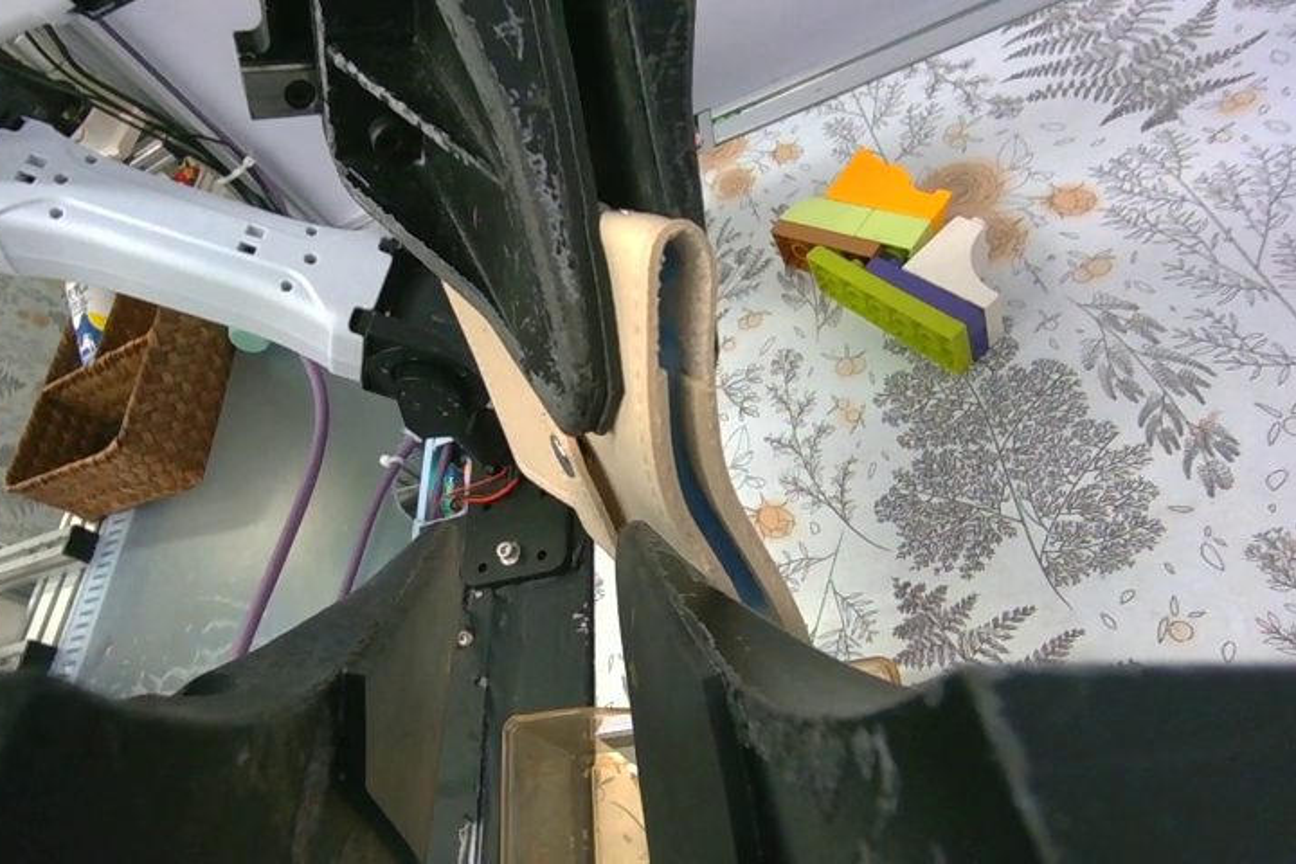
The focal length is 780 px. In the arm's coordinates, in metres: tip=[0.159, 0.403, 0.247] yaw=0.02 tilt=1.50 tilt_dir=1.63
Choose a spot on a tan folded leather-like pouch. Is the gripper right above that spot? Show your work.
Tan folded leather-like pouch: pixel (663, 360)
Spot straight below the gripper: (830, 774)
Error right in the picture ≈ 0.041 m, after correcting for the viewing angle (in raw pixels, the point is left of the landing spot)
Error up in the picture ≈ -0.001 m
Picture right, in the arm's axes = (cos(yaw), sin(yaw)) = (cos(0.02), sin(0.02)) = (1.000, 0.020)
Picture up, in the arm's axes = (-sin(yaw), cos(yaw)) = (-0.020, 1.000)
Move = error right · picture right + error up · picture up = 0.041 · (1.000, 0.020) + (-0.001) · (-0.020, 1.000) = (0.041, 0.000) m
Goal = tip + move = (0.159, 0.403) + (0.041, 0.000) = (0.200, 0.403) m
Length of the move = √(0.041² + 0.000²) = 0.041 m
Lined up (within 0.02 m)? 0.041 ≥ 0.02, so no
